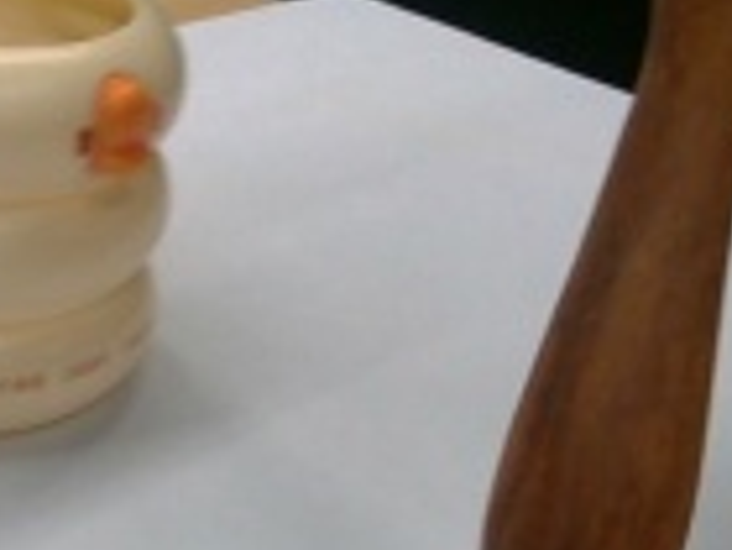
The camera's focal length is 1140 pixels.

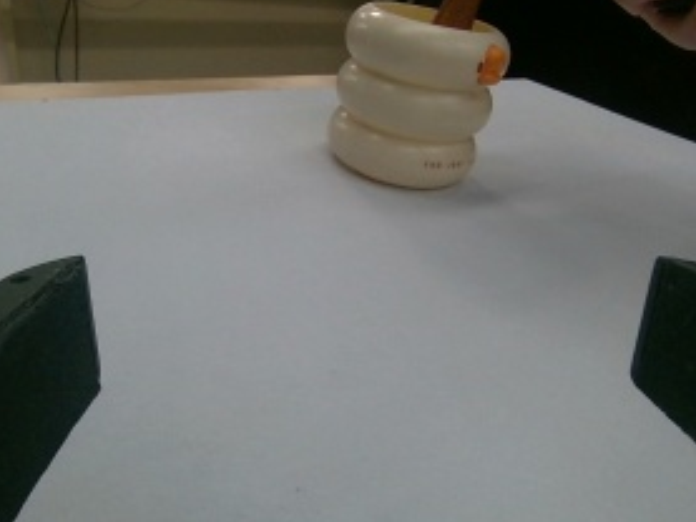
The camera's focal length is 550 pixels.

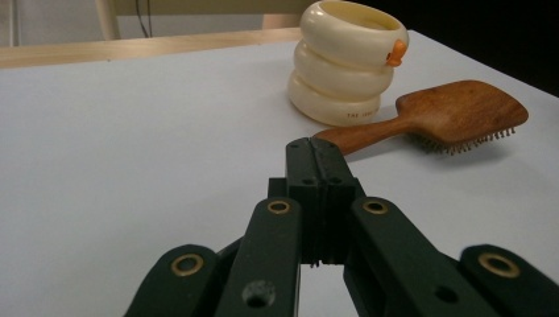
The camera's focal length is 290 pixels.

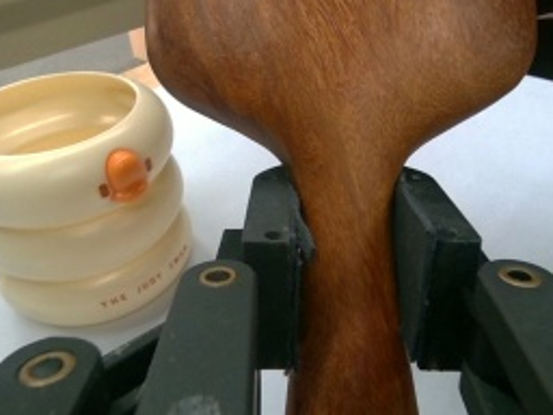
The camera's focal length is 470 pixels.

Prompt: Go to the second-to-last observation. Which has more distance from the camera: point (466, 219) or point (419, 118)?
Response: It's point (419, 118).

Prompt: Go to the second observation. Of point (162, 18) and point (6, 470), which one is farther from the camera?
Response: Point (162, 18), it's more distant.

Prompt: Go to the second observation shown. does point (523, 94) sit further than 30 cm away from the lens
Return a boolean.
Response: true

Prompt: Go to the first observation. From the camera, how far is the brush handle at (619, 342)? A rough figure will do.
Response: 17 cm from the camera.

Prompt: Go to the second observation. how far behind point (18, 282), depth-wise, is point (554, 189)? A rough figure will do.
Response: Something like 34 cm.

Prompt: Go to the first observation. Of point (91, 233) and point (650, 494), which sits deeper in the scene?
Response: Point (91, 233) lies farther out.

